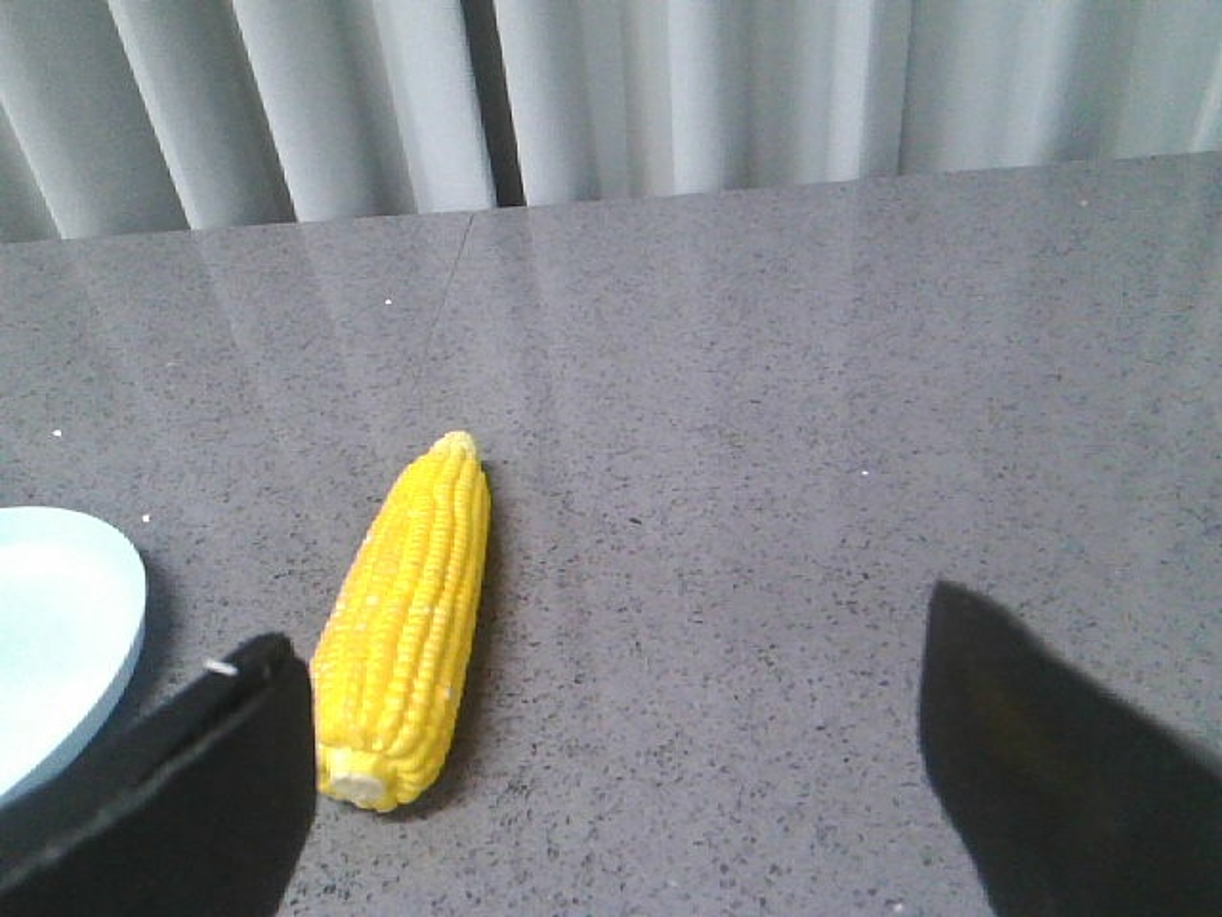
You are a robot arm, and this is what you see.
How far should the jaws open to grab the corn (inches)? Number only. 1.9
Give me the range from the camera to the corn. (Unit: inches) Number only. 12.5
